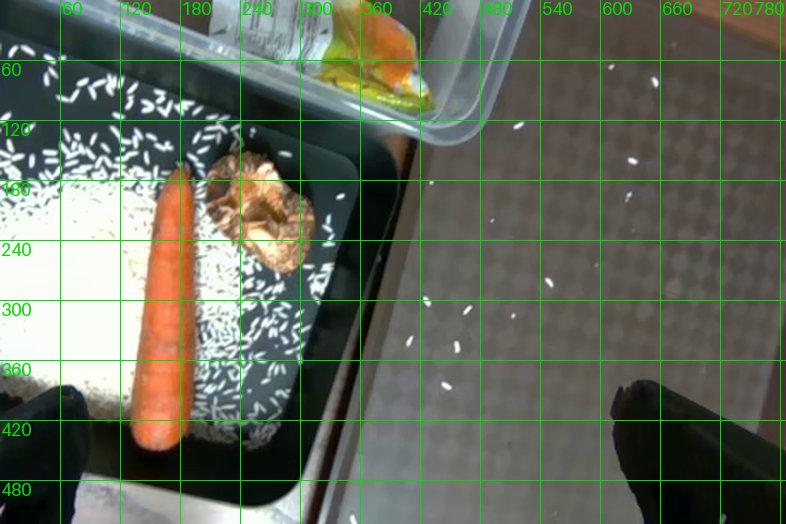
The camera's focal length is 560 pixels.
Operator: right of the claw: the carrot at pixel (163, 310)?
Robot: No
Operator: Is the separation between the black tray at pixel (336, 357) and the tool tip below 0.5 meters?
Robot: Yes
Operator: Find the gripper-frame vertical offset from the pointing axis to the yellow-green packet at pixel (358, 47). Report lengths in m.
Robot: Up 0.029 meters
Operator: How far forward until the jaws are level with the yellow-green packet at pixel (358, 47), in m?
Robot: 0.195 meters
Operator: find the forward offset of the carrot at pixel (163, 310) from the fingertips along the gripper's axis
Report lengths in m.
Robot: 0.145 meters
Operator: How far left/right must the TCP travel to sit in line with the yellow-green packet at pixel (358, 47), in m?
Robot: Right 0.003 meters
